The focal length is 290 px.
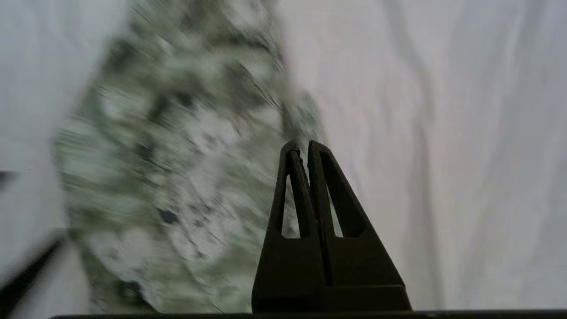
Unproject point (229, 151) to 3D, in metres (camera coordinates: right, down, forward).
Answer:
(-0.051, -0.009, 0.268)

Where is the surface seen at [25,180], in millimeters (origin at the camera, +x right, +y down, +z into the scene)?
(-326, 26, 359)

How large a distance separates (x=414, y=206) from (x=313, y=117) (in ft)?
0.460

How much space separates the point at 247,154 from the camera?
0.268 metres

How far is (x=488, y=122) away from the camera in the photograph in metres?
0.278

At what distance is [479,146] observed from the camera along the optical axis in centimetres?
28.1

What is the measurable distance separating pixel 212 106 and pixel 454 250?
28.1 cm

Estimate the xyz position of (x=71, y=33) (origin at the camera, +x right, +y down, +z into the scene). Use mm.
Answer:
(-254, -152, 341)

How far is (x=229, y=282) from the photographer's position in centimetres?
28.7

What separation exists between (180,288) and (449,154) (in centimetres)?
30.6

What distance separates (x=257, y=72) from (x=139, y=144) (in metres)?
0.138

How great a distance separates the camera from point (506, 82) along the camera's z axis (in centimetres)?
27.3

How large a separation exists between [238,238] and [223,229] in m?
0.017

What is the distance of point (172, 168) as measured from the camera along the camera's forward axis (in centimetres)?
27.9

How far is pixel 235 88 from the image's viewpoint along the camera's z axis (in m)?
0.266

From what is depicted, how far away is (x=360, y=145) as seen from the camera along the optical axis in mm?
301

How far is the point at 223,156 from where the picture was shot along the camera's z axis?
26.9 cm

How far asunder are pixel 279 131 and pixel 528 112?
241 millimetres
